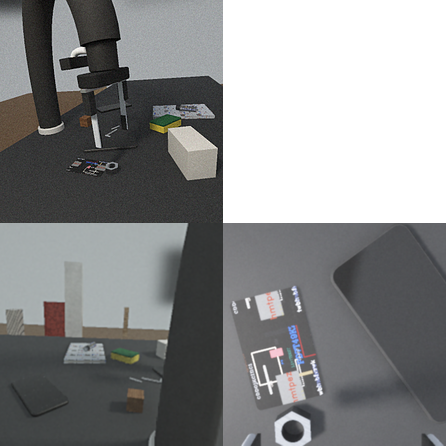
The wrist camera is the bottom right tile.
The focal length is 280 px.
**Question:** Is the fingertip distance to the card shorter than 0.15 m?
**Answer:** yep

**Question:** Along the line the hand is pointing, how far ahead of the fingertips does the nut lie?
**Answer:** 0.056 m

**Question:** teleop check: sideways distance from claw to the nut?
**Answer:** 0.036 m left

